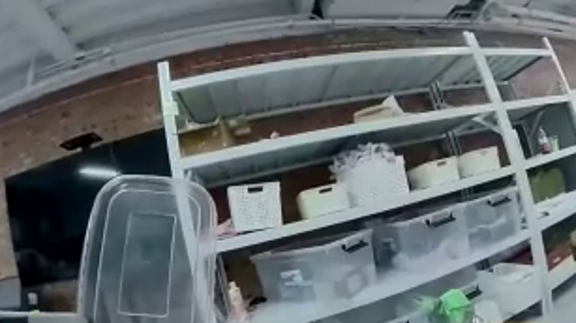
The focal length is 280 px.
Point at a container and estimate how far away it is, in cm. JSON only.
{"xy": [327, 273], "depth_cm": 128.7}
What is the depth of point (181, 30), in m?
1.861
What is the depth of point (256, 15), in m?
2.275
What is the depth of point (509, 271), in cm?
153.9
